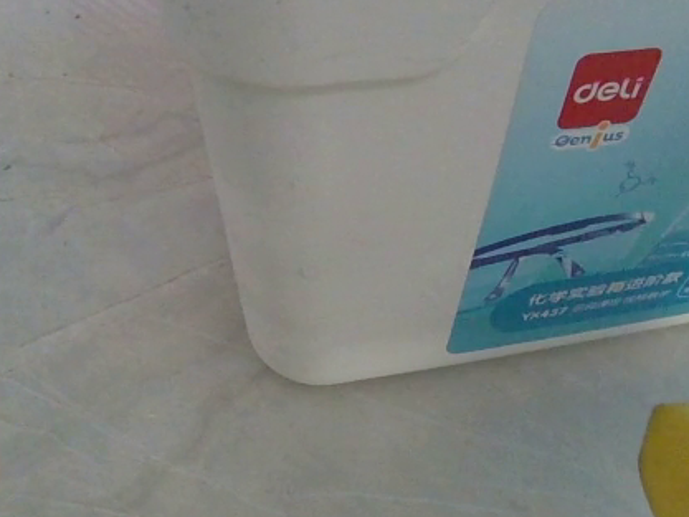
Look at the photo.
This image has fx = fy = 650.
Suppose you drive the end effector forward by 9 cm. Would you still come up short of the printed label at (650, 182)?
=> nope
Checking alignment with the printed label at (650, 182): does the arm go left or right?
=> right
